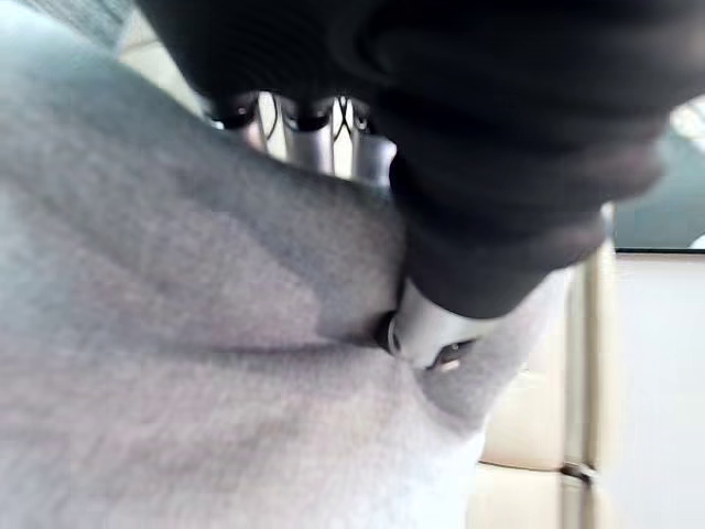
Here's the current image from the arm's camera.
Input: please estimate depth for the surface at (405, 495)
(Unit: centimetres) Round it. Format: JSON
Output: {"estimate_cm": 11}
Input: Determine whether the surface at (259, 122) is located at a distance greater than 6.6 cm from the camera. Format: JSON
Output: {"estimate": true}
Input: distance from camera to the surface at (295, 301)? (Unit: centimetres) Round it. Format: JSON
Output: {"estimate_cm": 10}
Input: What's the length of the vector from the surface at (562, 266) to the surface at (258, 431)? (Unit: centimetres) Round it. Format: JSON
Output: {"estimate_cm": 9}
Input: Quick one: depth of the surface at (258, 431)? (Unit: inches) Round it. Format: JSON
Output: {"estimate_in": 4}
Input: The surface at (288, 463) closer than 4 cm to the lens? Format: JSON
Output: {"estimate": false}
